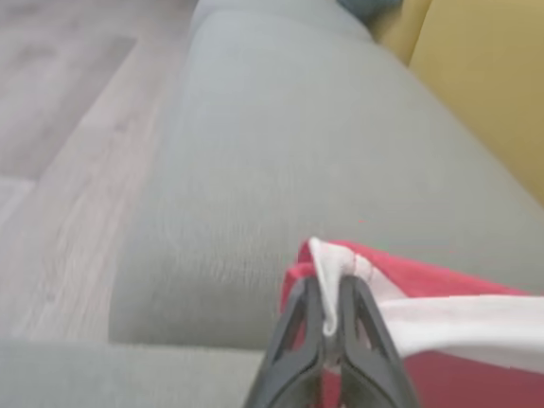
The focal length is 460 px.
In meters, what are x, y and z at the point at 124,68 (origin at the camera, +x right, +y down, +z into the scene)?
(-0.516, -0.475, 1.756)

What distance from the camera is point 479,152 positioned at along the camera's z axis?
762 millimetres

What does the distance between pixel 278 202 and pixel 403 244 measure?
0.439ft

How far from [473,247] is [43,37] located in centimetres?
183.5

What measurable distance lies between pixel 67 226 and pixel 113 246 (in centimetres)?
10.3

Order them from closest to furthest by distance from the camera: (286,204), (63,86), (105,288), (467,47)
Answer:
(286,204) < (105,288) < (467,47) < (63,86)

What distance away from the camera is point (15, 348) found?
0.27 meters

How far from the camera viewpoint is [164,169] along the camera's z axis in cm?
53.9

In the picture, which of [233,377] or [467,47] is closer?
[233,377]

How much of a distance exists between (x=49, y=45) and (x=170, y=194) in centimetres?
156.8

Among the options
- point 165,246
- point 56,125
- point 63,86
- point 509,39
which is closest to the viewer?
point 165,246

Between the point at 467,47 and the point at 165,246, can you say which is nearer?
the point at 165,246

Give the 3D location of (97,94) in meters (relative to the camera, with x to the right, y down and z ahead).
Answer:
(-0.525, -0.331, 1.513)

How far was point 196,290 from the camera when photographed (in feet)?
1.33

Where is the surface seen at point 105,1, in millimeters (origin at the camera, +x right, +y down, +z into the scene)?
(-831, -1018, 2534)

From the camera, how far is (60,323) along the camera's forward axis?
2.412 ft

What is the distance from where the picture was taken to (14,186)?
1.02 meters

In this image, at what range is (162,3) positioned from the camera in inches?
110.14

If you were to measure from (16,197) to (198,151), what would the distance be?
61.2 centimetres

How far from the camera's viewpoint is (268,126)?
24.31 inches

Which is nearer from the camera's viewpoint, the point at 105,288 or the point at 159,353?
the point at 159,353

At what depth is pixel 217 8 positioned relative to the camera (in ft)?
4.43

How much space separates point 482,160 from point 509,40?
0.33m
